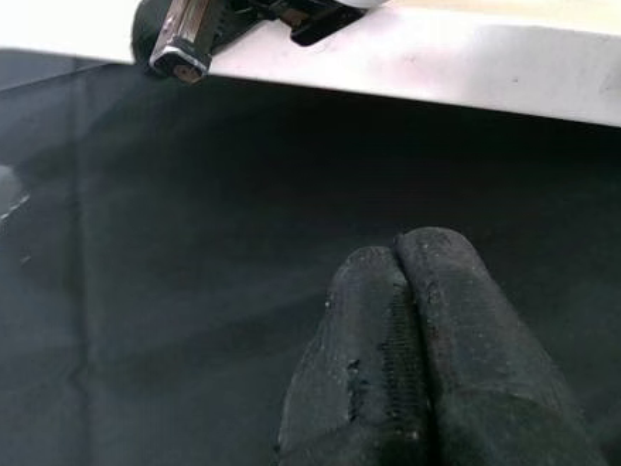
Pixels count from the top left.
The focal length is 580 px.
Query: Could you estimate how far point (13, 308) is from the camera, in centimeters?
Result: 23.5 centimeters
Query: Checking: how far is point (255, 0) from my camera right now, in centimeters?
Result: 15.2 centimeters
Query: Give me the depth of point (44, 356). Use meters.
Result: 0.220 meters
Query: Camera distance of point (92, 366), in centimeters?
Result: 21.3 centimeters
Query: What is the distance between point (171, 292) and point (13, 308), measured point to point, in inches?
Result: 2.5 inches
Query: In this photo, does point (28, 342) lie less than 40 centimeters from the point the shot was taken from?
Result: yes
